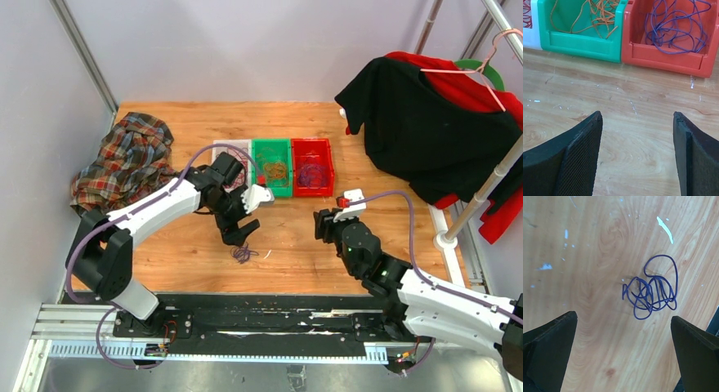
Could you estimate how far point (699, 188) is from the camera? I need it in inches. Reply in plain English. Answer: The estimated depth of point (699, 188) from the camera is 2.8 inches.
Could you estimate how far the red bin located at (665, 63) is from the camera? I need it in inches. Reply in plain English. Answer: The estimated depth of the red bin located at (665, 63) from the camera is 11.3 inches.
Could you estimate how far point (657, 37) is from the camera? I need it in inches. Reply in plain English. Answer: The estimated depth of point (657, 37) from the camera is 13.4 inches.
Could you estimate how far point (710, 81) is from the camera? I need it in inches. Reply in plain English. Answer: The estimated depth of point (710, 81) from the camera is 11.9 inches.
